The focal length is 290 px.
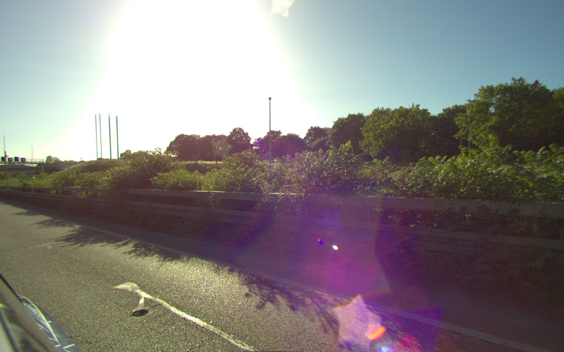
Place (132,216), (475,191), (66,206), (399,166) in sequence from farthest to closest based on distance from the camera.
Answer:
(66,206) → (132,216) → (399,166) → (475,191)

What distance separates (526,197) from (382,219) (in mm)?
2292

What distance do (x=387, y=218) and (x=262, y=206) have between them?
300 centimetres

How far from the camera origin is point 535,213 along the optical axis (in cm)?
366

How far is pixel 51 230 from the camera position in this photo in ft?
29.4

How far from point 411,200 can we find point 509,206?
1.18m

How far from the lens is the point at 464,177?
4.94 meters

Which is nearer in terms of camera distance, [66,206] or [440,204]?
[440,204]

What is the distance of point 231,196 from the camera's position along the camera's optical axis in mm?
7213

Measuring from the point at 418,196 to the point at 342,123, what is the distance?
74075 millimetres

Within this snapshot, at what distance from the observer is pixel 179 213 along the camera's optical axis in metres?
8.29

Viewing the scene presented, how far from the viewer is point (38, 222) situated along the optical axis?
36.2 feet

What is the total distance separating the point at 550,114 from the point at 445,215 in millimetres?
57297

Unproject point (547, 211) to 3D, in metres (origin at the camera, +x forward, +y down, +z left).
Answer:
(3.58, 0.43, -3.30)

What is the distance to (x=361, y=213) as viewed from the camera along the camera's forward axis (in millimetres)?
5768

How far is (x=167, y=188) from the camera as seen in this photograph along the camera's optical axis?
946 centimetres

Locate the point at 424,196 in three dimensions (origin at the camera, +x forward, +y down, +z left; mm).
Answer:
(4443, 318, -2229)

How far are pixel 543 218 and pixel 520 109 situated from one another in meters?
52.5

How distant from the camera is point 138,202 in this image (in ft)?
34.7

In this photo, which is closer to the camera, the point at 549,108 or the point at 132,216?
the point at 132,216

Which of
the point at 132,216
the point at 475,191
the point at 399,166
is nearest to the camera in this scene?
the point at 475,191

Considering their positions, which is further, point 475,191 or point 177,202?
point 177,202

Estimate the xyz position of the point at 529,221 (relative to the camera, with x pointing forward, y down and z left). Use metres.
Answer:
(3.54, 0.55, -3.04)
